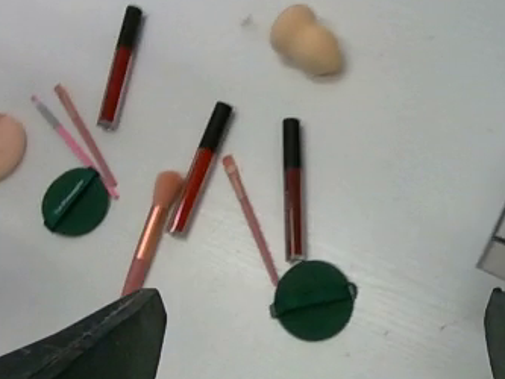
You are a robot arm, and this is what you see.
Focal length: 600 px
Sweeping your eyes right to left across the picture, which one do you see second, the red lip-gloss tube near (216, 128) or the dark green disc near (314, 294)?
the red lip-gloss tube
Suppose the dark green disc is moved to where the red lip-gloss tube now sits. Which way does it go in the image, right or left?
left
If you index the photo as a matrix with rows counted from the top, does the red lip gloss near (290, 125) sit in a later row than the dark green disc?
no
